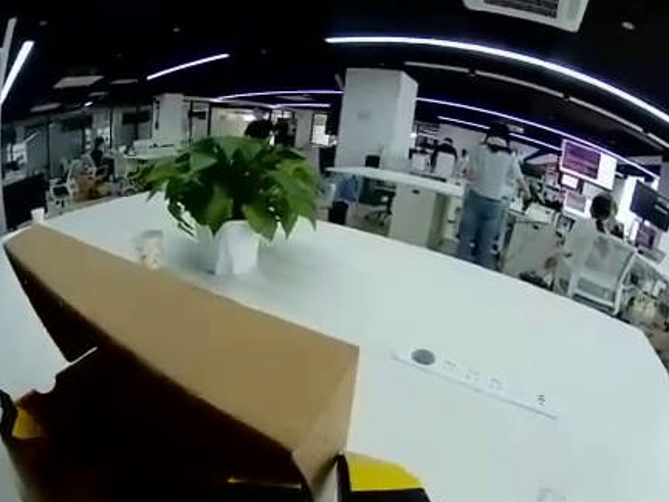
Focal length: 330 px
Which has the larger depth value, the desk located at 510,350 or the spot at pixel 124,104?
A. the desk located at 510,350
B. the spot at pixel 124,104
B
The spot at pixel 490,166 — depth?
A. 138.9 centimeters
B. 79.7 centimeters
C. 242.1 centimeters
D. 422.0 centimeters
C
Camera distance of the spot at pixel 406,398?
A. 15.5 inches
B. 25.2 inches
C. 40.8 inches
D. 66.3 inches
A
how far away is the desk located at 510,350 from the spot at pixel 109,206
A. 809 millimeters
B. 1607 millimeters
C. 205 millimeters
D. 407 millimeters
B
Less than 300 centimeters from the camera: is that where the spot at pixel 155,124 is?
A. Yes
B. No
B
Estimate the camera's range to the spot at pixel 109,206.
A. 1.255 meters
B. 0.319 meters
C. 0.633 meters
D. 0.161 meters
A
